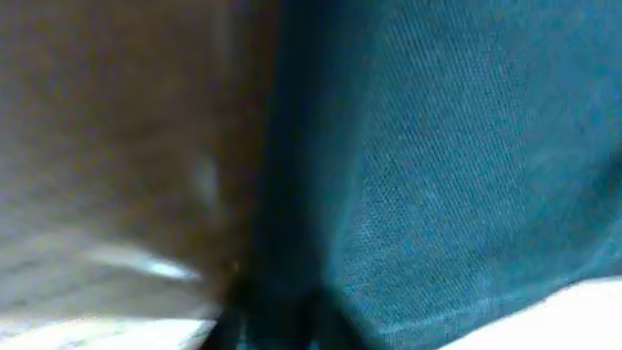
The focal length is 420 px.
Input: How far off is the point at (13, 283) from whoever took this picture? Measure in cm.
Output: approximately 7.5 centimetres
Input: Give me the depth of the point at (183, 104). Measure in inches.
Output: approximately 2.7 inches
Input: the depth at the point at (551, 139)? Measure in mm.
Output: approximately 106 millimetres
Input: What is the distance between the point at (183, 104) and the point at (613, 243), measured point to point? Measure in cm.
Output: approximately 13.8 centimetres
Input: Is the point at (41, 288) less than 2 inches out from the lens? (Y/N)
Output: N
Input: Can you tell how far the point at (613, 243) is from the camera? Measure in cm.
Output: approximately 13.7 centimetres
